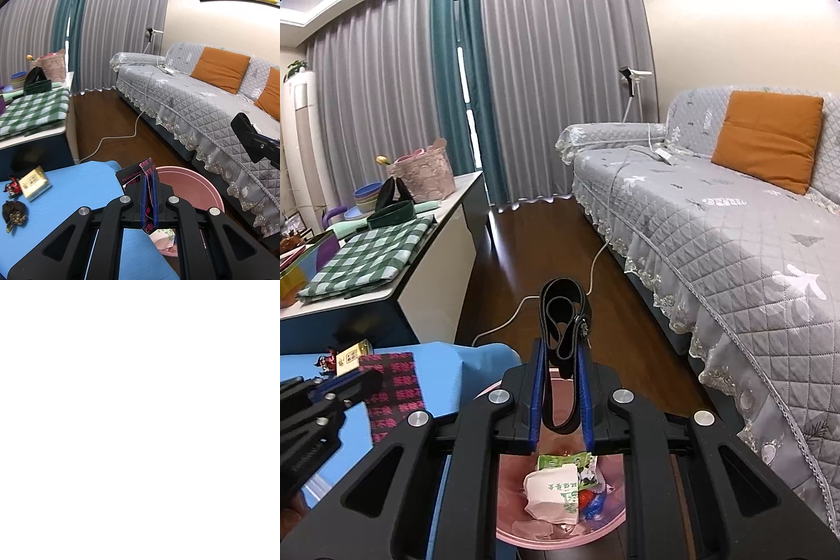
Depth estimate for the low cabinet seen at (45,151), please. 240 mm
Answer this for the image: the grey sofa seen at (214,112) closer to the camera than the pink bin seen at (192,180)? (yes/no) No
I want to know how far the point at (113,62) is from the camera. 1427 mm
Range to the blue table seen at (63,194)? 230 mm
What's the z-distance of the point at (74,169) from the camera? 287 mm
